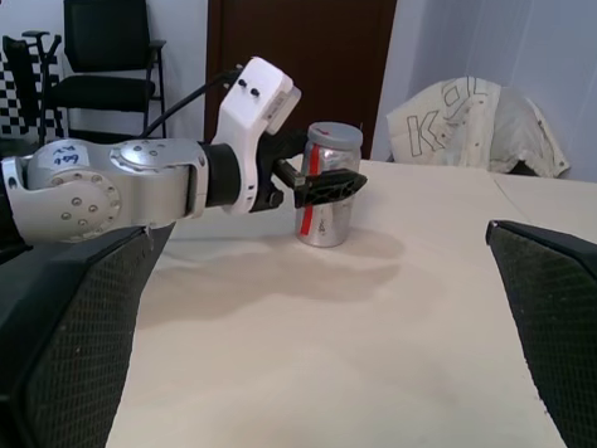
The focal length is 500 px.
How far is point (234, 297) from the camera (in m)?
0.391
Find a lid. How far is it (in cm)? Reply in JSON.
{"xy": [340, 136], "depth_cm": 42.4}
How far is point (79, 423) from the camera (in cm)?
6.7
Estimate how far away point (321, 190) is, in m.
0.411
